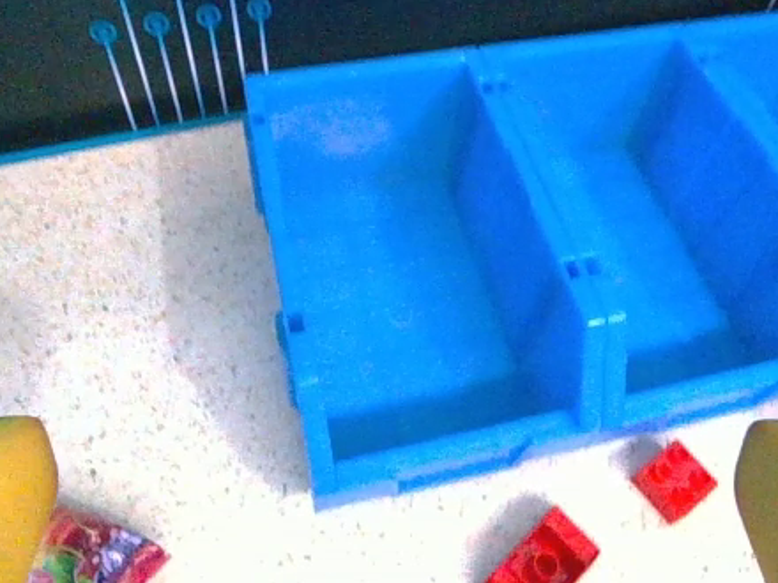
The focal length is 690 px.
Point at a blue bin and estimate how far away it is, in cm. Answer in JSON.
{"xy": [549, 244], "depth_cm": 36.2}
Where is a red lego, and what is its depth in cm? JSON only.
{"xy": [556, 553], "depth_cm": 36.2}
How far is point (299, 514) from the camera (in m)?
0.378
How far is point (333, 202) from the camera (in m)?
0.503
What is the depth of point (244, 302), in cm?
45.5
